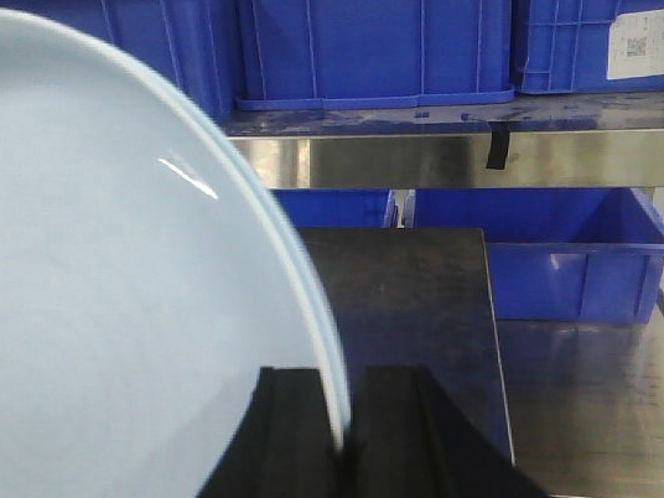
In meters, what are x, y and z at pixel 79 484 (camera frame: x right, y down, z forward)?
(-0.070, 0.066, 0.173)

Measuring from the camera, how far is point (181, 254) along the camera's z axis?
15.5 centimetres

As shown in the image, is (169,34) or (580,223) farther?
(580,223)

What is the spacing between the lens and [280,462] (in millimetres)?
88

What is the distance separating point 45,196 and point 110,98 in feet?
0.12

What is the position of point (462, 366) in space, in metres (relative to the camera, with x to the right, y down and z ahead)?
(0.093, 0.084, 0.439)

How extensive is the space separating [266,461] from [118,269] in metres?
0.09

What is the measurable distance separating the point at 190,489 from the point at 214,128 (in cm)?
9.1

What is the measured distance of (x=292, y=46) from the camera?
756 mm

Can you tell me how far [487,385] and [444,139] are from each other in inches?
10.47

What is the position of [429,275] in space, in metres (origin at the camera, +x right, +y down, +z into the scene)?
(0.089, 0.024, 0.557)

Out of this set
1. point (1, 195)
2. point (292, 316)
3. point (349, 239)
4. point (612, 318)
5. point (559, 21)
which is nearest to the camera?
point (292, 316)

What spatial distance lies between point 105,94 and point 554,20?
2.196 ft

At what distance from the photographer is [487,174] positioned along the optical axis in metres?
0.60

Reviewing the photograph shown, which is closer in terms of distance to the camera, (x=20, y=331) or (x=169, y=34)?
(x=20, y=331)

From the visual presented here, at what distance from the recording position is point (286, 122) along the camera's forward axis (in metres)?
0.70

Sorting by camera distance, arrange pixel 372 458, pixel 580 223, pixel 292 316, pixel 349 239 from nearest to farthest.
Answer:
pixel 372 458
pixel 292 316
pixel 349 239
pixel 580 223

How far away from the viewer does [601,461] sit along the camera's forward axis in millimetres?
869

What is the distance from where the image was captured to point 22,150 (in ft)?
0.54

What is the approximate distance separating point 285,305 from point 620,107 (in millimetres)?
617

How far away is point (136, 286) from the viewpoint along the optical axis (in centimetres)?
16.1

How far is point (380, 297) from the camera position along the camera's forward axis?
0.53 metres

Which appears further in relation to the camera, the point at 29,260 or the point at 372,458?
the point at 29,260
